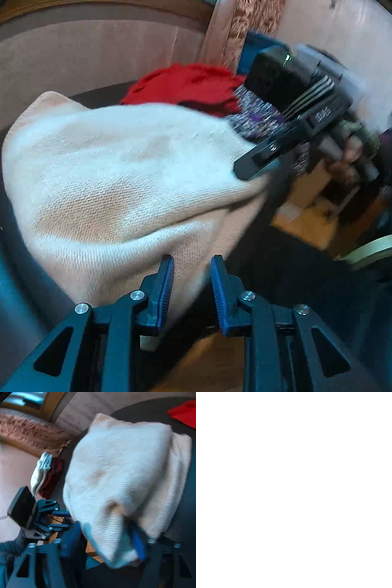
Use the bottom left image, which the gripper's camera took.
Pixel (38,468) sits 495 millimeters from the camera.
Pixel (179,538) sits 75 millimeters from the camera.
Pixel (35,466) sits 1337 millimeters from the camera.
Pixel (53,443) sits 747 millimeters from the camera.
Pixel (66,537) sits 71 millimeters from the camera.
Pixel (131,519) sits 95 millimeters from the camera.
